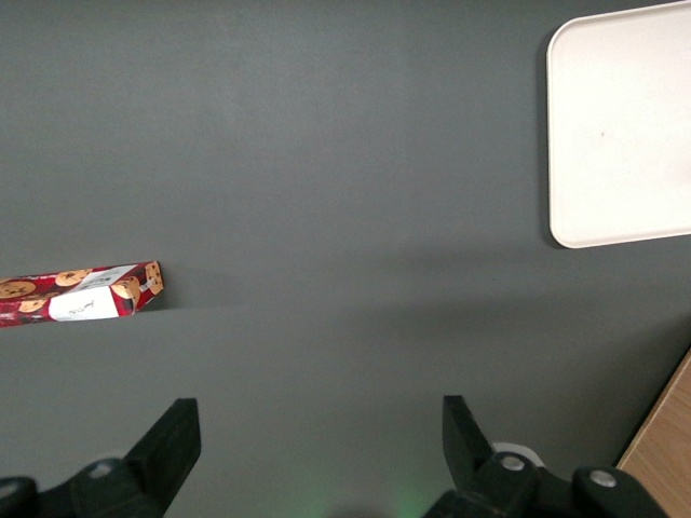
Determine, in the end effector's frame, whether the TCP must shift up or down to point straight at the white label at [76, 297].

Down

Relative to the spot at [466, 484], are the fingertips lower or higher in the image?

Higher

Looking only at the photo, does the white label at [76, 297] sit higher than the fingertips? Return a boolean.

True

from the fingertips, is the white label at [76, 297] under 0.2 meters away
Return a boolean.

False

